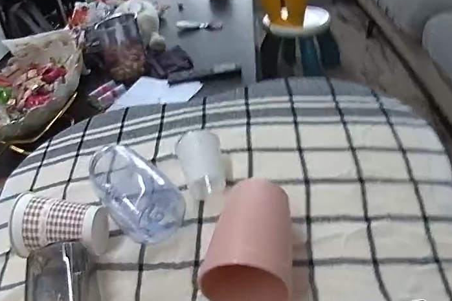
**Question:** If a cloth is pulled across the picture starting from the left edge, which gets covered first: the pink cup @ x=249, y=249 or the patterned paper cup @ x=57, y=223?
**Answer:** The patterned paper cup.

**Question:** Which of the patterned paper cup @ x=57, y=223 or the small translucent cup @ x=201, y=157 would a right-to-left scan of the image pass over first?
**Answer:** The small translucent cup.

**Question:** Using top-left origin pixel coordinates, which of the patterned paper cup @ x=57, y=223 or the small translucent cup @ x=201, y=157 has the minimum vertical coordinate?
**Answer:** The small translucent cup.

